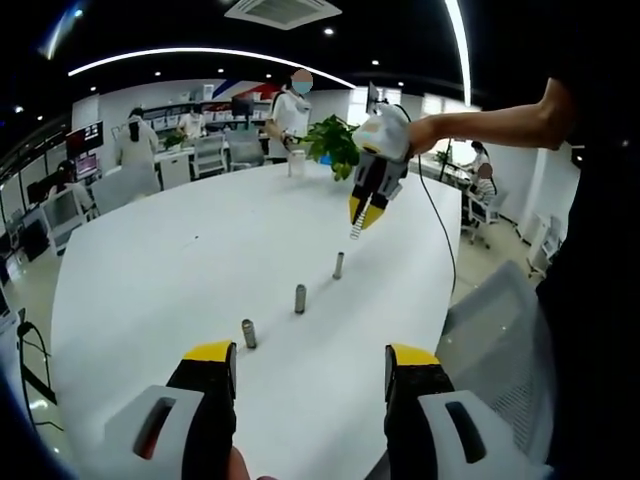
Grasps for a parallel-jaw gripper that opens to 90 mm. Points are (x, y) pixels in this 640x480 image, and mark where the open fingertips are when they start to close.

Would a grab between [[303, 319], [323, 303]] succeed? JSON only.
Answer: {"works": false, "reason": "misses"}

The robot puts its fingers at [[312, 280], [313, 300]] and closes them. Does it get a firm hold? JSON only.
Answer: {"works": false, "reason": "misses"}

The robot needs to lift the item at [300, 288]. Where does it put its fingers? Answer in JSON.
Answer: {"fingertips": [[290, 308], [309, 294]]}

